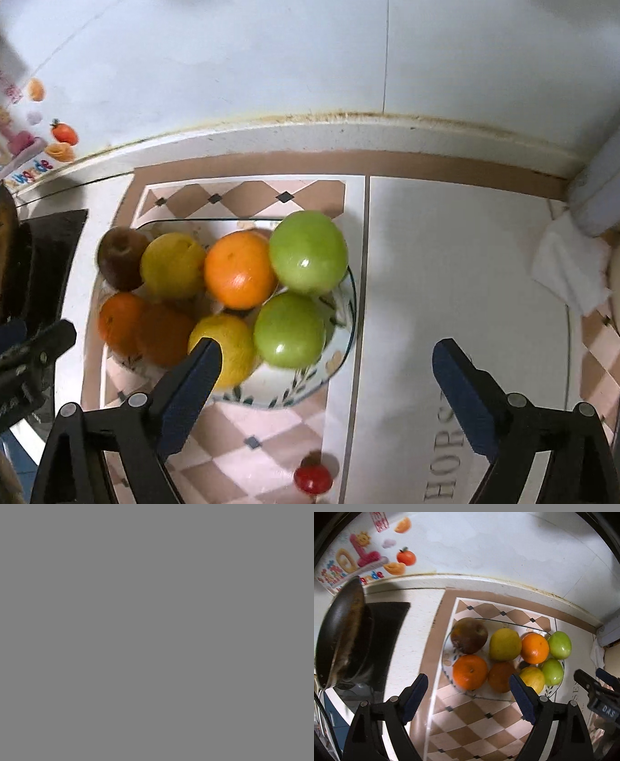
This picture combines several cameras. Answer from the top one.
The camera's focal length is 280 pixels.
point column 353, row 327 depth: 20.0 cm
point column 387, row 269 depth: 24.3 cm
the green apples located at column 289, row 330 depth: 18.0 cm
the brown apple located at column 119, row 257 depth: 21.9 cm
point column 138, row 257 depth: 23.0 cm
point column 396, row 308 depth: 22.9 cm
